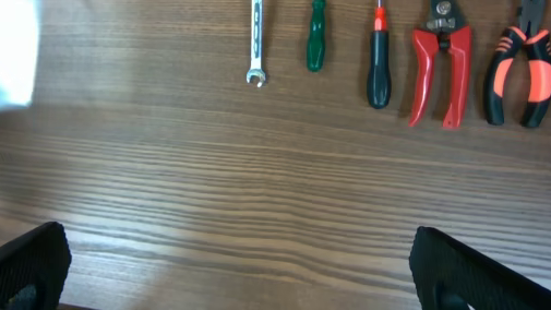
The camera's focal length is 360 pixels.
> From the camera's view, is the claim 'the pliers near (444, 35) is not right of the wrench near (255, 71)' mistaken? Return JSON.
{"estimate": "yes"}
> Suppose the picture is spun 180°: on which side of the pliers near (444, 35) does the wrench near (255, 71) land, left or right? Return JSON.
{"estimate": "right"}
